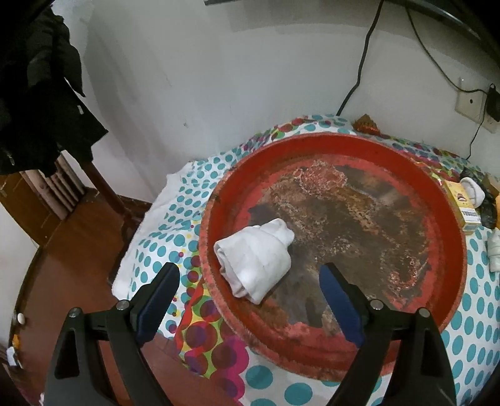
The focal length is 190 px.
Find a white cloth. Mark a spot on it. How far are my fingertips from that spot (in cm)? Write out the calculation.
Where the fingertips would meet: at (248, 262), depth ≈ 13.1 cm
White cloth: at (254, 257), depth ≈ 15.6 cm
Forward = object depth − fingertip depth = 15.6 − 13.1 = 2.5 cm
Right of the fingertips ≈ 0.4 cm
Down from the fingertips ≈ 0.2 cm
Distance = √(forward² + right² + down²) = √(2.5² + 0.4² + 0.2²) = 2.5 cm
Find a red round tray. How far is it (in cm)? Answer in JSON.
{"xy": [360, 207], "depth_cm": 22.1}
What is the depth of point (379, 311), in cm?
6.1
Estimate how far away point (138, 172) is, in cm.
88.6
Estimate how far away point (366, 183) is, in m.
0.246
